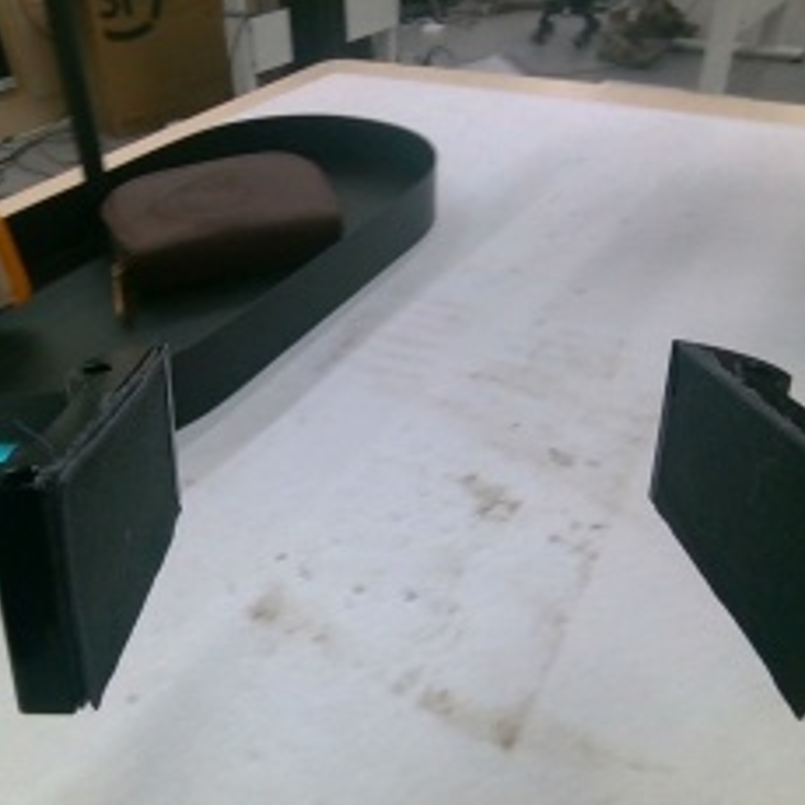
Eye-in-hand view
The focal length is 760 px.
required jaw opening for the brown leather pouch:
10.7 centimetres
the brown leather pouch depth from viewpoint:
34.5 centimetres
